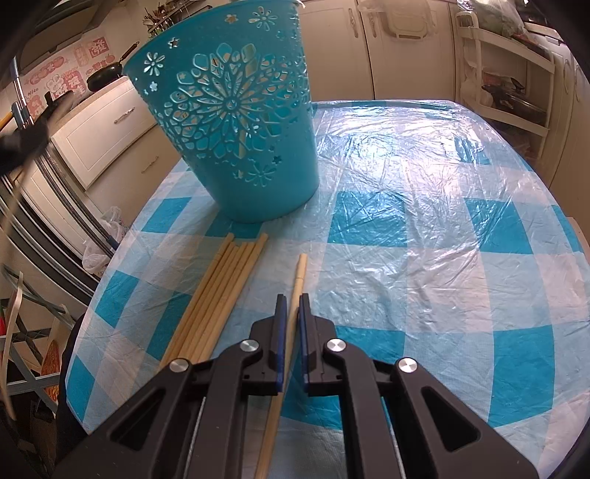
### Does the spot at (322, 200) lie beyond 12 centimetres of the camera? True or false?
True

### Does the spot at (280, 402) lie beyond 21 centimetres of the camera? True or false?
False

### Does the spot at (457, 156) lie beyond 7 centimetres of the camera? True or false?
True

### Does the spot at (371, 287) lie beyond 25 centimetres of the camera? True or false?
False

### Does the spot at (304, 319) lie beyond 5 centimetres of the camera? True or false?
True

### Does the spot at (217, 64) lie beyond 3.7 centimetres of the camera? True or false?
True

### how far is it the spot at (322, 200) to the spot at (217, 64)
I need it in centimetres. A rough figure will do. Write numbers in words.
Thirteen centimetres

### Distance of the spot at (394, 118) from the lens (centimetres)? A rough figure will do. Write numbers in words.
Twenty-five centimetres

